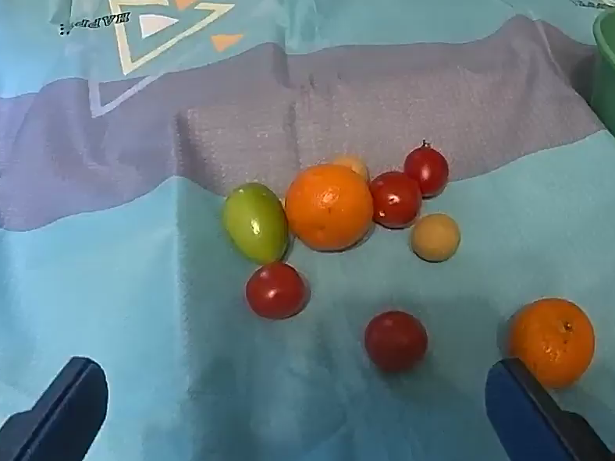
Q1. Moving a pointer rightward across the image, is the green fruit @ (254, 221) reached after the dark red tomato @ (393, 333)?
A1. no

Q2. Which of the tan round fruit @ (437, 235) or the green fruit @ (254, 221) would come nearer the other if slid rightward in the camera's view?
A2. the green fruit

